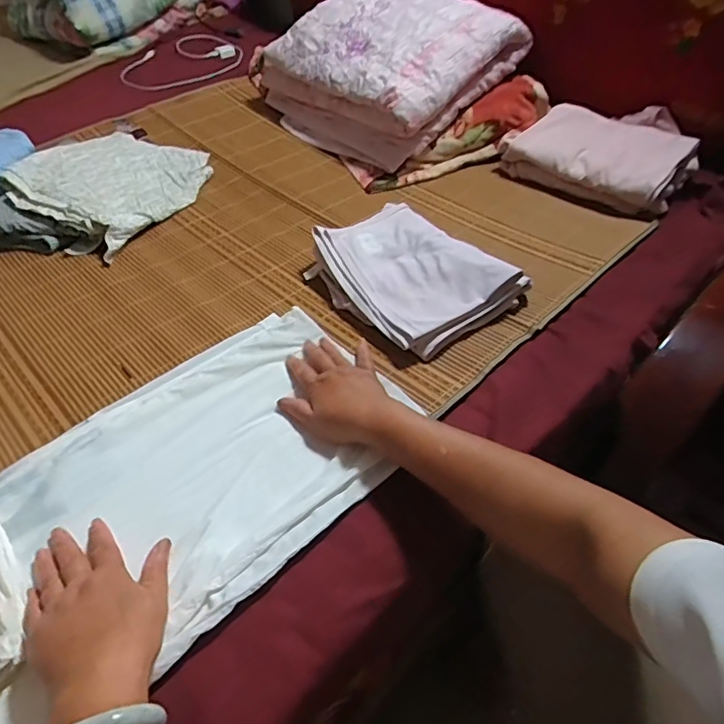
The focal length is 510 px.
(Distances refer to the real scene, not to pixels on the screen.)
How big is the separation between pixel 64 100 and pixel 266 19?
2.399ft

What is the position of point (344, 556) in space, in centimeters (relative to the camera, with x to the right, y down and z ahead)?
(-1.6, 17.9, 47.2)

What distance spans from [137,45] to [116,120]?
0.402m

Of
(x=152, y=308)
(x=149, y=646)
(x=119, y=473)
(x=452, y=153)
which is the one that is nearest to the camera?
(x=149, y=646)

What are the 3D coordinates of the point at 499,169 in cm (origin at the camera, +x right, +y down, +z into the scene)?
(25.6, -35.8, 95.0)

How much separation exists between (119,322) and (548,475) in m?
0.567

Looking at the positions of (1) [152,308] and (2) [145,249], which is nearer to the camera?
(1) [152,308]

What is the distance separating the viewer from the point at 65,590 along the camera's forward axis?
404mm

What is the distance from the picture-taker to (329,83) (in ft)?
3.224

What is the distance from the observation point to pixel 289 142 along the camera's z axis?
1.043 m

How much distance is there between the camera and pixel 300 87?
104.5 centimetres

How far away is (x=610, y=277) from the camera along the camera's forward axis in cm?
71.2

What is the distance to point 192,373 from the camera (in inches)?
24.33

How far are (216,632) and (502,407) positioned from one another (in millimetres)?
370

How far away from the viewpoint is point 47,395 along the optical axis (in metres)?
0.597

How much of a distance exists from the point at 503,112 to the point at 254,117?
0.524 metres

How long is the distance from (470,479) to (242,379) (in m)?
0.300

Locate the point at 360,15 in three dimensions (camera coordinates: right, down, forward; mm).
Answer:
(-2, -679, 1004)

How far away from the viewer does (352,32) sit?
995 millimetres

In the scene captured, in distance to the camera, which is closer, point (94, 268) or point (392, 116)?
point (94, 268)

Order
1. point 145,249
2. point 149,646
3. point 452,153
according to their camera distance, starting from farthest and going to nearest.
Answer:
point 452,153 → point 145,249 → point 149,646

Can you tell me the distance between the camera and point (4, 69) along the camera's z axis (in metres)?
1.153

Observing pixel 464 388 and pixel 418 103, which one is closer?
pixel 464 388
